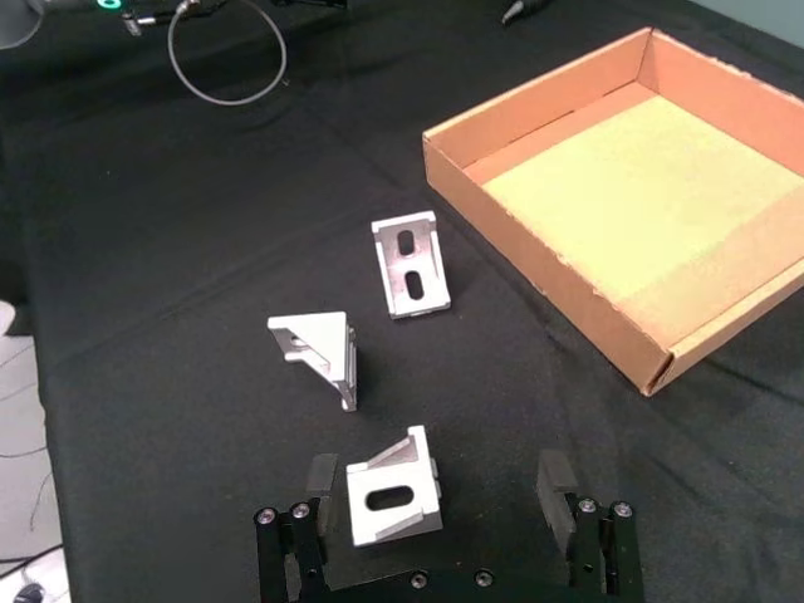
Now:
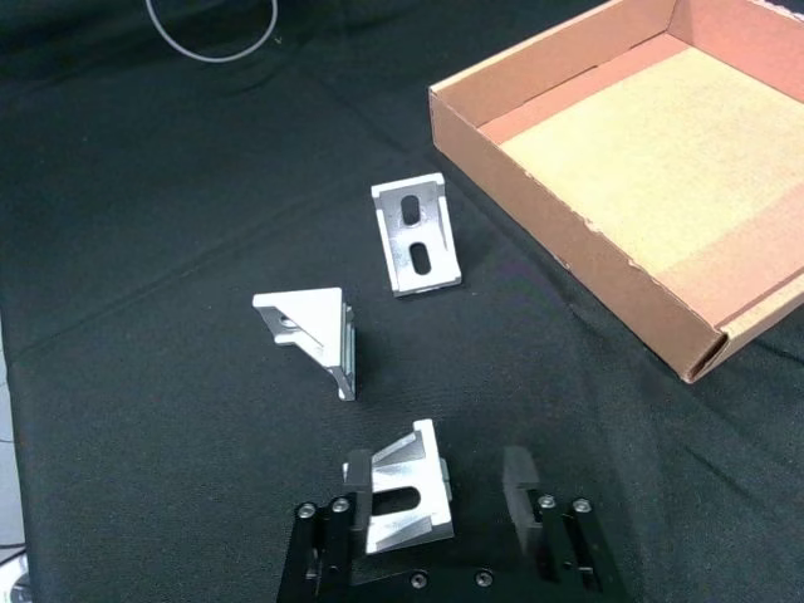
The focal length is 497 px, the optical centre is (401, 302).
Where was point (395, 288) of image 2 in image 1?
[391, 311]
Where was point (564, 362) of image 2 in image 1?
[540, 377]
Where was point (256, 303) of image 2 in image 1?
[271, 325]
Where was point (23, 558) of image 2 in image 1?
[63, 549]
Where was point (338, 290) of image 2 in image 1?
[343, 314]
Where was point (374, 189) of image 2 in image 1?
[374, 225]
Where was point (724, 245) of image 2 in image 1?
[680, 275]
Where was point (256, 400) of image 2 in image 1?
[269, 410]
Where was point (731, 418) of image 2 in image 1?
[682, 427]
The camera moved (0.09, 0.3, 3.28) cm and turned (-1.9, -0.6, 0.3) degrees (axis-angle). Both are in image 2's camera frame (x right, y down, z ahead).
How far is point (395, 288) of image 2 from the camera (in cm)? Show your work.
In image 1: (391, 311)
Lens distortion: small
With the camera's turn undone = (391, 311) rotated by (1.9, 0.6, -0.3) degrees = (396, 295)
Disparity in y = 295 - 288 = 7 px, too small to triangulate
Estimated depth ≈ 24.7 cm
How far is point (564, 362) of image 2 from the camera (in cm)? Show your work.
In image 1: (540, 377)
Lens distortion: small
With the camera's turn undone = (540, 377) rotated by (1.9, 0.6, -0.3) degrees = (545, 360)
Disparity in x = 545 - 564 = -19 px
Pixels from centre = 545 - 401 = 144 px
Depth = (focal length × move right - pixels from centre × move ahead) / disparity = (497 × 0.09 - 144 × 3.28) / (-19) = (44.73 - 472.32) / (-19) = -427.59 / (-19) = 22.5 cm
